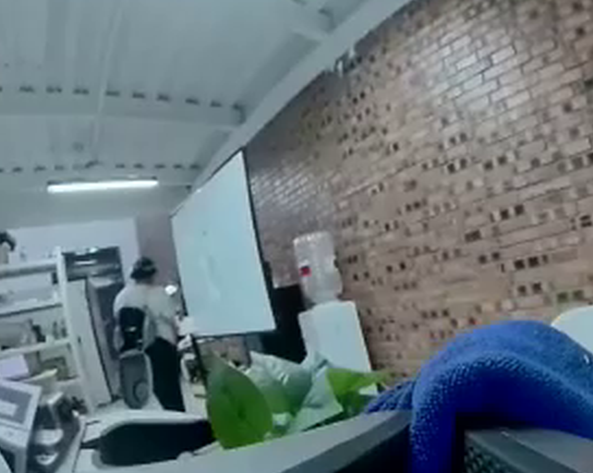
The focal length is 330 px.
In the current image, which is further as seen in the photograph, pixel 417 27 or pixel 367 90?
pixel 367 90

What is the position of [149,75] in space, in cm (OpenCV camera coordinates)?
(-149.5, -151.0, 319.6)

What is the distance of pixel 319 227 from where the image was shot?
2746mm

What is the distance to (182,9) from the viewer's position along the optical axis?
8.080ft

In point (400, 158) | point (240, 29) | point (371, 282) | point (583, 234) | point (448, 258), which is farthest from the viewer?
point (240, 29)

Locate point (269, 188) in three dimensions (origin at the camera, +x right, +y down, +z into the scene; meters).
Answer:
(-0.275, -0.471, 3.423)

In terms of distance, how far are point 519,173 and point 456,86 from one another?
63.7 cm

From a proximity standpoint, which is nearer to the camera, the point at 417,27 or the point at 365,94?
the point at 417,27

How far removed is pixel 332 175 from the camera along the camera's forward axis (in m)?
2.547

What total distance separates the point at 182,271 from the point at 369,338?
1.586 meters

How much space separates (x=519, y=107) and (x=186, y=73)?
3.089 m

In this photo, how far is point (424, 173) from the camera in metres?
1.816

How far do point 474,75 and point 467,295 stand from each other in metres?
1.230

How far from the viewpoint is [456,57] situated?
157.3 cm

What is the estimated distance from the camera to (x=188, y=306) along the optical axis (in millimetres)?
2792

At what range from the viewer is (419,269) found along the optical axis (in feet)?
6.201

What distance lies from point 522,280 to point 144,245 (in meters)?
6.919

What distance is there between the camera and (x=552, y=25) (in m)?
1.096

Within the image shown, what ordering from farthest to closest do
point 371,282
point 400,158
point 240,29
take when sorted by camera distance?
point 240,29 > point 371,282 > point 400,158

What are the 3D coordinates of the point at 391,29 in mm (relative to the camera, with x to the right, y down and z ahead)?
(536, -1406, 1977)

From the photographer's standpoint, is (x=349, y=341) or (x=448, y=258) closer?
(x=448, y=258)

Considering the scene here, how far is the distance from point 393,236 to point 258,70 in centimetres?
238.9

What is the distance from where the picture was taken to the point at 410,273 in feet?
6.399
